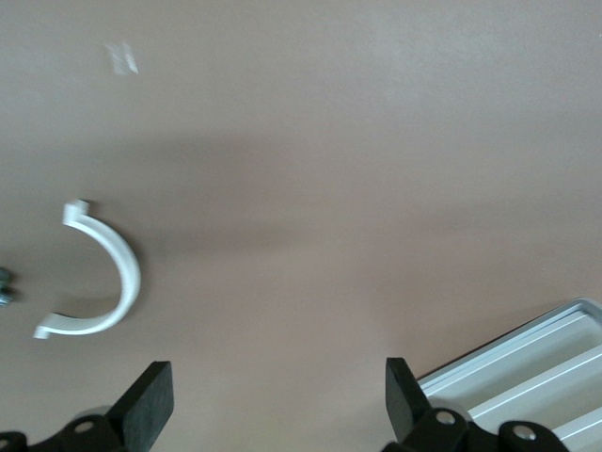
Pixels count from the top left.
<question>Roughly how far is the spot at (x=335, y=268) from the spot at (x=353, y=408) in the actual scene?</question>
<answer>0.240 meters</answer>
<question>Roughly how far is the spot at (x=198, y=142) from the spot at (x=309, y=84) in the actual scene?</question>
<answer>0.139 meters</answer>
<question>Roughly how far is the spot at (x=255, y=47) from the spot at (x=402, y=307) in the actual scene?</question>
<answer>0.366 meters</answer>
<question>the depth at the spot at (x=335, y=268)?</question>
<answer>0.469 meters</answer>
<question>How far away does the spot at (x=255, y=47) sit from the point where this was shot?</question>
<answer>0.376 meters</answer>
